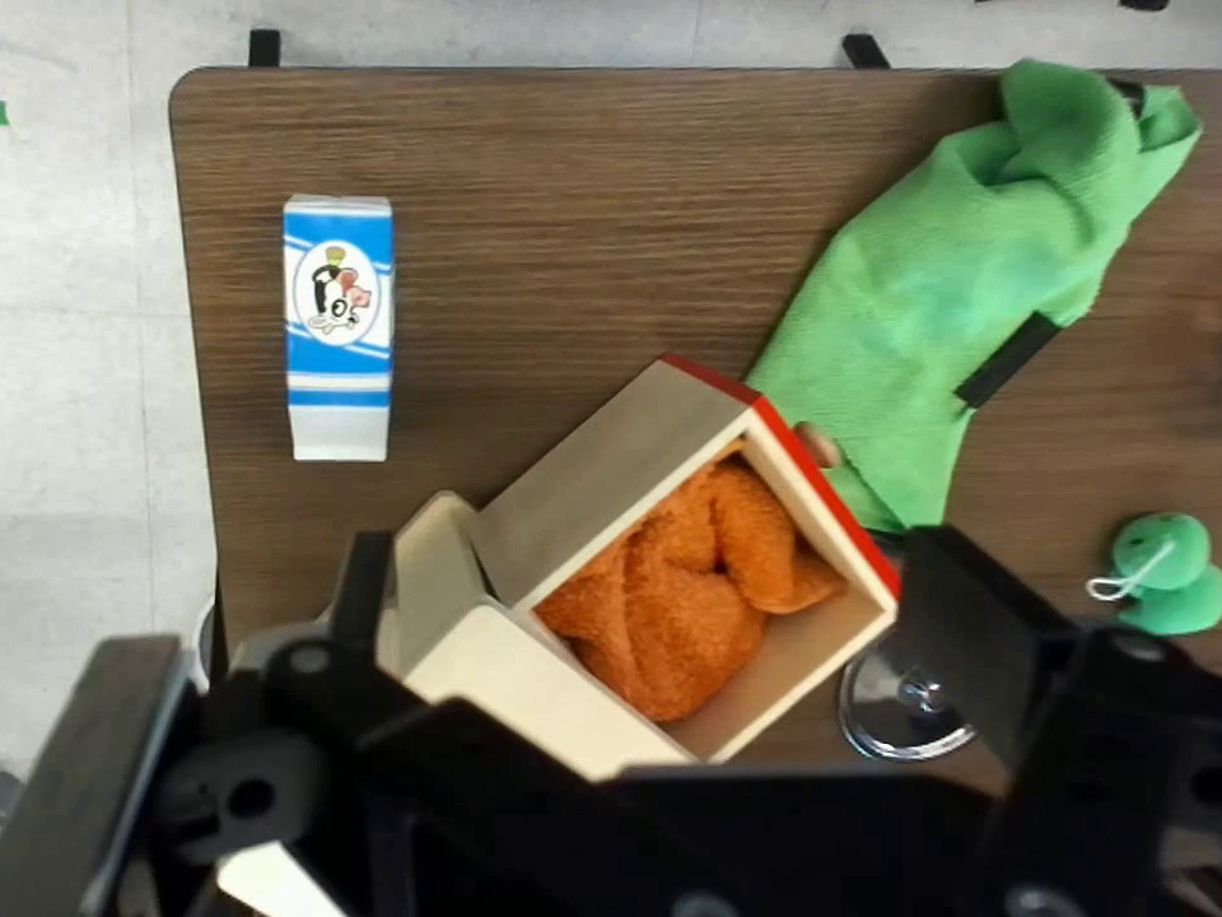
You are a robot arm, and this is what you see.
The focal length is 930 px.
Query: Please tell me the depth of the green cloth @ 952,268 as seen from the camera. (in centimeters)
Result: 37.4 cm or so.
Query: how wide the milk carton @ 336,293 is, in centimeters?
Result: Probably around 3.8 cm.
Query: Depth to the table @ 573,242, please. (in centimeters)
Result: About 38.0 cm from the camera.
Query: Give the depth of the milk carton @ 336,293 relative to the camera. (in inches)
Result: Somewhere near 13.1 in.
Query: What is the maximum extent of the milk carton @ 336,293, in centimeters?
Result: Looks like 9.9 cm.
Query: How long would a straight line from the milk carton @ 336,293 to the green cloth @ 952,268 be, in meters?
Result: Around 0.243 m, point to point.
